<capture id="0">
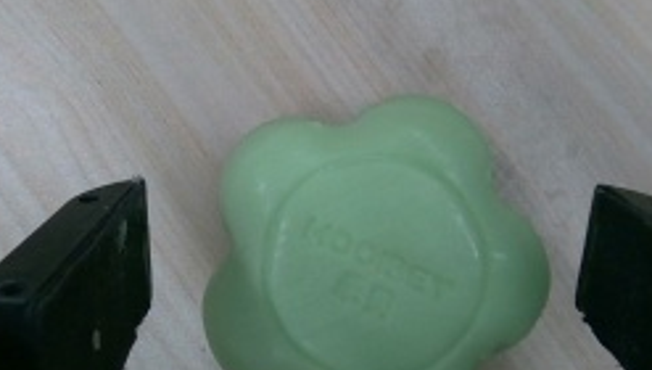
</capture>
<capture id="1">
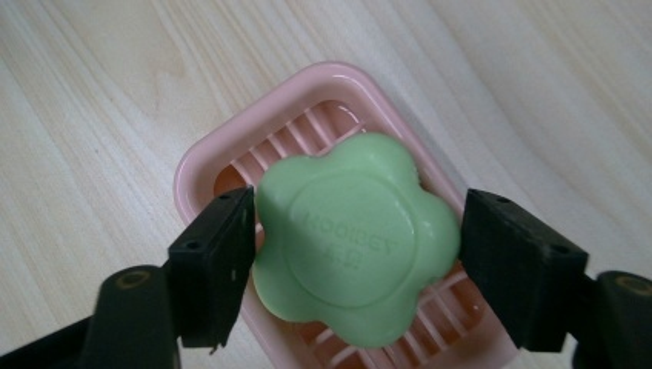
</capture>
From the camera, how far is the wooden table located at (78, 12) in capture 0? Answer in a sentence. It's roughly 13.5 cm from the lens.
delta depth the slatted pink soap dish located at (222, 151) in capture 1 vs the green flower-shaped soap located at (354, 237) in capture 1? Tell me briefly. Roughly 2.5 cm.
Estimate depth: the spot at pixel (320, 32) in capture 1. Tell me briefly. Estimated at 15.5 cm.
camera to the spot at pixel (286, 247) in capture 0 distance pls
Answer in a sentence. It's 10.0 cm away.
